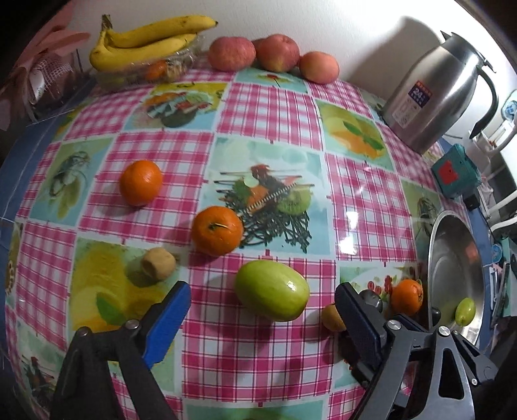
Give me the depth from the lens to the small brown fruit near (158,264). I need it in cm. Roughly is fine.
around 12 cm

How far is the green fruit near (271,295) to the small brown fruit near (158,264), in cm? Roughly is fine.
around 8 cm

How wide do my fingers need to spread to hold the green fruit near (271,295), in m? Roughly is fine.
around 0.05 m

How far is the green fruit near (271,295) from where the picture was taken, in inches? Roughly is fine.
around 4 in

